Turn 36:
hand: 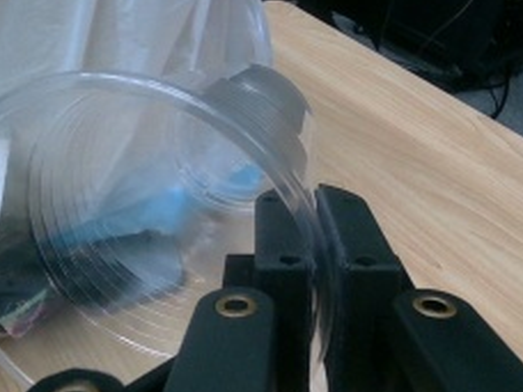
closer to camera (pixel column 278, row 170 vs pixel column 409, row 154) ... pixel column 278, row 170
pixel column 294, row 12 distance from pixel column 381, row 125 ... 24.4 centimeters
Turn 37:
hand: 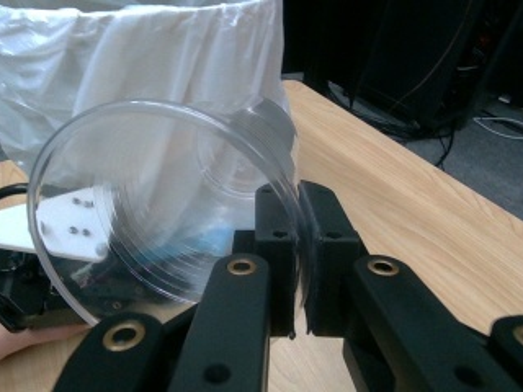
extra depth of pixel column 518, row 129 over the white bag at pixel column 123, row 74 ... 158.5 centimeters
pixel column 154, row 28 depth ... 17.4 centimeters
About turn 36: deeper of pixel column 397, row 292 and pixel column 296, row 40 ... pixel column 296, row 40
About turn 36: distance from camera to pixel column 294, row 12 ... 63.8 centimeters
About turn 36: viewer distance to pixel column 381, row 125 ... 47.4 centimeters
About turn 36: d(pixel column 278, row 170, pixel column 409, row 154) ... 37.3 centimeters
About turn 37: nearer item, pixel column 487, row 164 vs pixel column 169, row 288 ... pixel column 169, row 288
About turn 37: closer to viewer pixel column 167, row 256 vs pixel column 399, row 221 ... pixel column 167, row 256
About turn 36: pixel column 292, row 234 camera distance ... 9.1 centimeters
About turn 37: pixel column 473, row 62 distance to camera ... 157.2 centimeters
